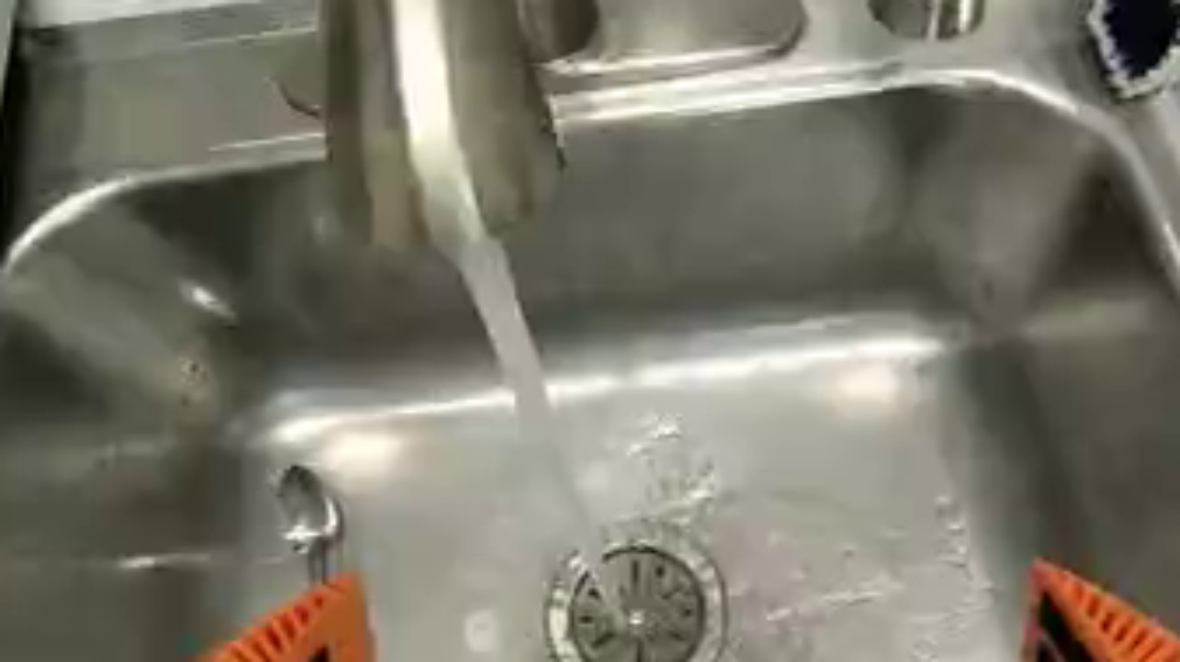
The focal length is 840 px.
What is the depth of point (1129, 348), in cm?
40.8
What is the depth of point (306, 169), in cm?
40.5
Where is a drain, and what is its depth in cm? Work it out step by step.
Location: (632, 618)
Edges: (547, 618), (723, 618)
Size in the image = 723 - 547 = 176 px
True size ≈ 11.0 cm
Depth = focal length · true size / size in the image = 840 · 11.0 / 176 = 52.5 cm
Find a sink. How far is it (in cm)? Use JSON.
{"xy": [908, 506], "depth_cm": 53.9}
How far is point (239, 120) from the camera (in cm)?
40.6
